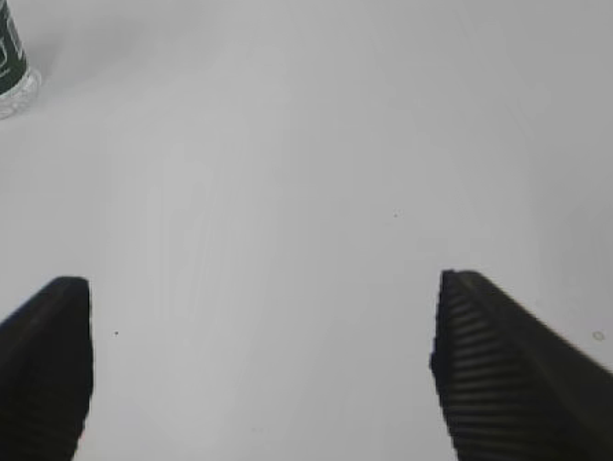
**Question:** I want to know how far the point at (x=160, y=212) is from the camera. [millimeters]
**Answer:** Around 401 millimeters.

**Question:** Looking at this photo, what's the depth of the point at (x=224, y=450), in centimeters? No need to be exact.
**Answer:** Around 33 centimeters.

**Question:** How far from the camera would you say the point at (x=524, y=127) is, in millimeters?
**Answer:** Around 461 millimeters.

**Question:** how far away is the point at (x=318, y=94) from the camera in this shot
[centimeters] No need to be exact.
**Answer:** Around 46 centimeters.

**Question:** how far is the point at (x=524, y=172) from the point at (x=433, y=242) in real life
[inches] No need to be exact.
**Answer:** Around 3 inches.

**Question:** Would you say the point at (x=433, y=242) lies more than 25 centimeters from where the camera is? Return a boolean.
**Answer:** True

